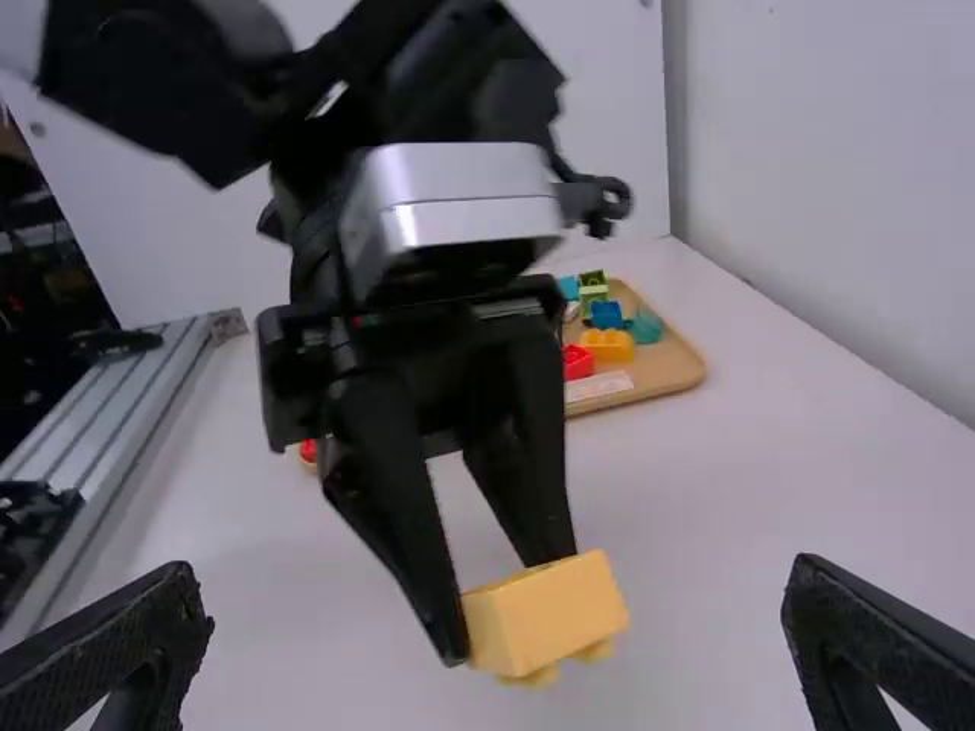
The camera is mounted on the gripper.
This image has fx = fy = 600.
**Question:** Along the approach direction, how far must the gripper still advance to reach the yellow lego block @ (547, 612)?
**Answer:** roughly 0.030 m

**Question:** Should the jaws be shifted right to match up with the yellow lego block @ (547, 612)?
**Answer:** yes

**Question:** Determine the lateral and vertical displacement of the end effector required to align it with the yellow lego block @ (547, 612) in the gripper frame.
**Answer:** 0.013 m to the right, 0.038 m down

